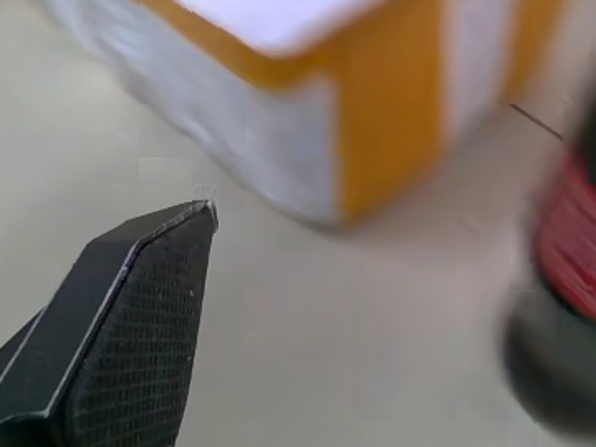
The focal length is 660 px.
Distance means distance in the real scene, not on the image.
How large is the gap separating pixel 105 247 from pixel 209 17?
0.11m

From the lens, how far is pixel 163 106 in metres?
0.28

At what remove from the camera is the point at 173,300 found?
3.29 inches

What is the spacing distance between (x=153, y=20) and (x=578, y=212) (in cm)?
14.6

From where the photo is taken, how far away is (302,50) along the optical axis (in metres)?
0.17

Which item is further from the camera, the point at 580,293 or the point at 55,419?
the point at 580,293

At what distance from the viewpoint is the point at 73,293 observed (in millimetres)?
72

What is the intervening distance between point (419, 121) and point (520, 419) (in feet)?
0.35

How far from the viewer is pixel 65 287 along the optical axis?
7.3cm

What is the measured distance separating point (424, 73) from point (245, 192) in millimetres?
91

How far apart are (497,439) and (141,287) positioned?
161 mm

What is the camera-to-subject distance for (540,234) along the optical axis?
6.29 inches

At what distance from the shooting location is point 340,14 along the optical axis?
168 mm

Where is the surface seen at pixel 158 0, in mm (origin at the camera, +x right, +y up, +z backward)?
(-42, 67, -194)

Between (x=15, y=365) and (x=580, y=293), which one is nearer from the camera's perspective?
(x=15, y=365)

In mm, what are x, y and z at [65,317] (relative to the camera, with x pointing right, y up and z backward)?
(-23, -9, -68)

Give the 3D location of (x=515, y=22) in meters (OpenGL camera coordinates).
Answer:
(0.082, 0.076, -0.237)

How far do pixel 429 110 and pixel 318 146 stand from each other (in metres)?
0.05

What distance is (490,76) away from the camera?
25.1 cm

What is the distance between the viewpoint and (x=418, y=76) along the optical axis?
0.21 metres
